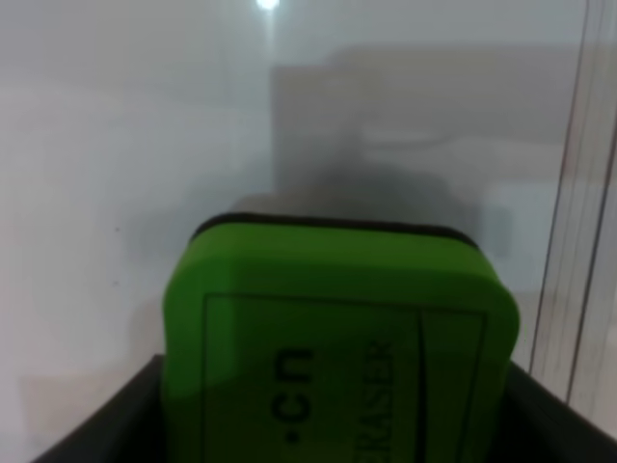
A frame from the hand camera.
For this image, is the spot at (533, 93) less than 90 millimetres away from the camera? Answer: No.
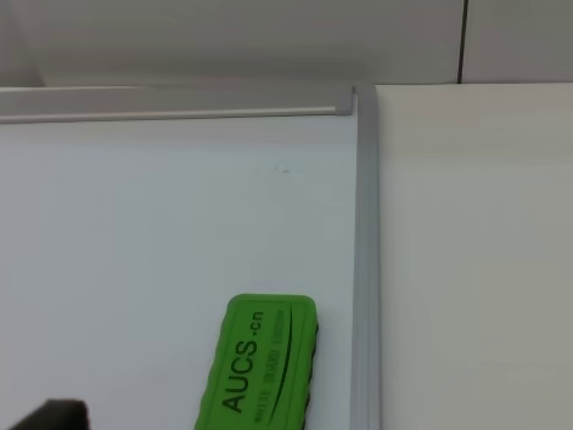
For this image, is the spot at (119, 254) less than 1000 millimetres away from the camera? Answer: Yes.
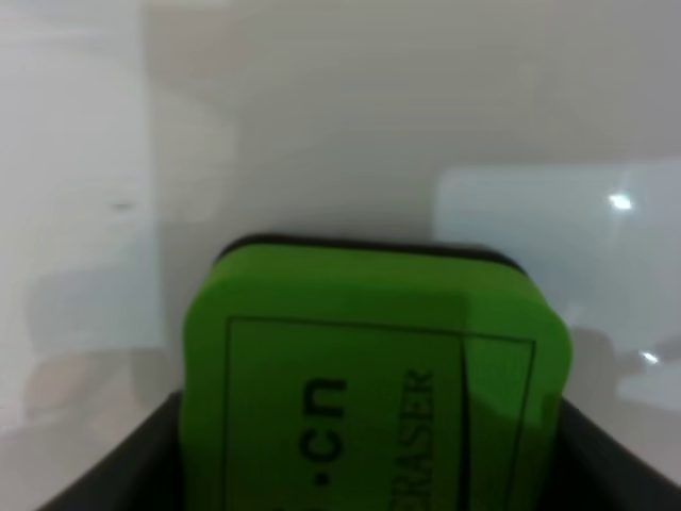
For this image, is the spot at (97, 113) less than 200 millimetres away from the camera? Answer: Yes.
